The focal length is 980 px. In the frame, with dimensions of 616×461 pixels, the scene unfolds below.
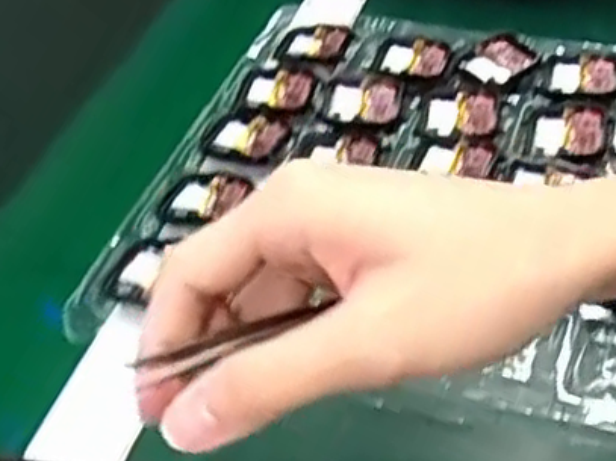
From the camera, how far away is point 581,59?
0.540 metres

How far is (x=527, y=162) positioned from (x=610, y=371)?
0.125m

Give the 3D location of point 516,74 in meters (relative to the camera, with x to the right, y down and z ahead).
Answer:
(0.116, -0.087, 0.537)

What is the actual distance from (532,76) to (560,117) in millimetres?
44

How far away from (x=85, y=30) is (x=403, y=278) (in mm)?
1031

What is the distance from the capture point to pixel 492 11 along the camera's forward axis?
0.651m

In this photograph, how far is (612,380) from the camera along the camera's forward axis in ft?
1.289

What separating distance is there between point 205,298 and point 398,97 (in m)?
0.254

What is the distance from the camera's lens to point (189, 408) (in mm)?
294

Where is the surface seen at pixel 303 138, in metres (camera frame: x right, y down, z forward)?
(-0.002, -0.050, 0.529)

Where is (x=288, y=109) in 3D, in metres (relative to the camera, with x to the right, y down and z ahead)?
(-0.010, -0.066, 0.540)

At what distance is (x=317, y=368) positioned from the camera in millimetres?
288

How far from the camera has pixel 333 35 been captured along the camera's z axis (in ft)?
1.944

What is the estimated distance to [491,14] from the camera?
65.3cm

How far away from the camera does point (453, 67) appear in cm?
55.7

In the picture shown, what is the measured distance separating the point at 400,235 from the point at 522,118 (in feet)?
0.822

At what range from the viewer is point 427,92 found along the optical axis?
1.761 feet
